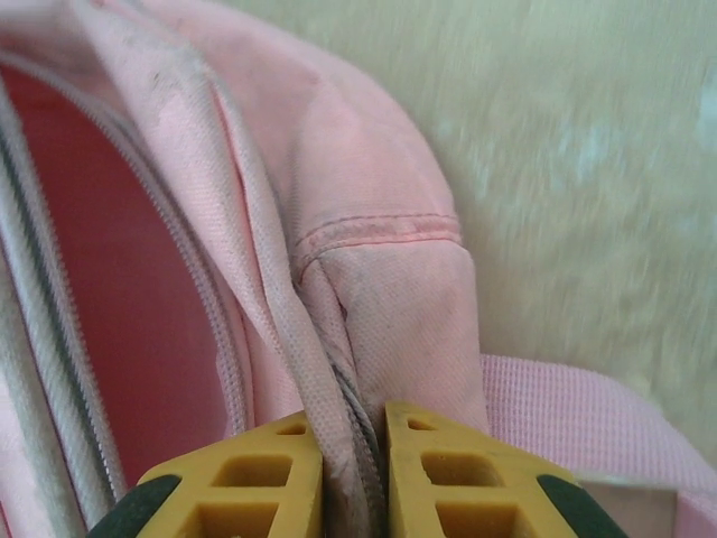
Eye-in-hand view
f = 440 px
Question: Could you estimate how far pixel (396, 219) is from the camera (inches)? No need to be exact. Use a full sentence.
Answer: From the viewpoint of this photo, pixel (396, 219) is 4in away.

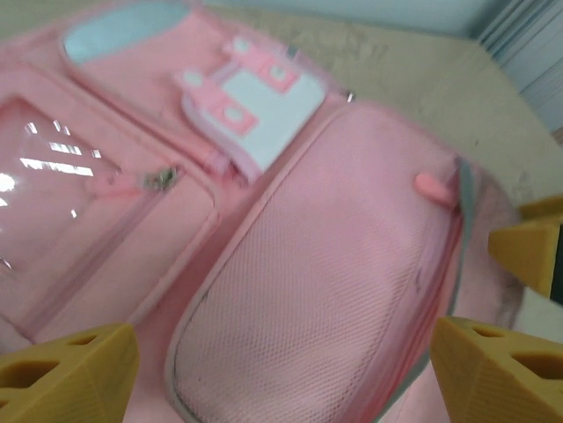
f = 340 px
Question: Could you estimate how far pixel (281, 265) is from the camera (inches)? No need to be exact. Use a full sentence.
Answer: From the viewpoint of this photo, pixel (281, 265) is 7in away.

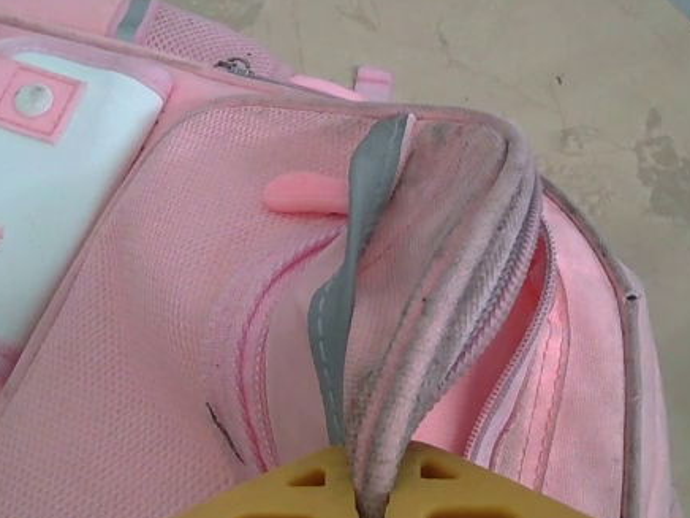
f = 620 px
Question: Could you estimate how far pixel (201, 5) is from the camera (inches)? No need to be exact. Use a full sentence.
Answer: From the viewpoint of this photo, pixel (201, 5) is 17in away.

